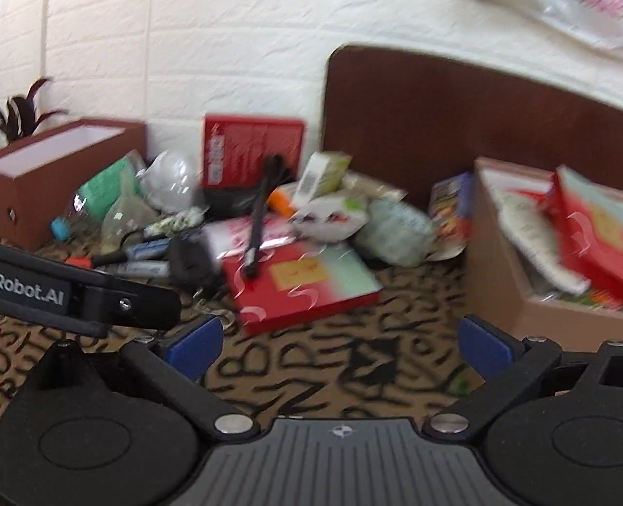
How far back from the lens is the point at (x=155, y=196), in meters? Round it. It's about 0.46 meters away.
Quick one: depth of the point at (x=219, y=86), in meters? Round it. Maybe 0.50 meters.
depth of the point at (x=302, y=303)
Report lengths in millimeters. Around 332 millimeters.
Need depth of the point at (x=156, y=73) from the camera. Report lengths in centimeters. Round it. The depth is 52 centimeters.
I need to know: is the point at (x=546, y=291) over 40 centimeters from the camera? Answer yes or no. No
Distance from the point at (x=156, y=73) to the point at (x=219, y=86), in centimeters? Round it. Around 13 centimeters.
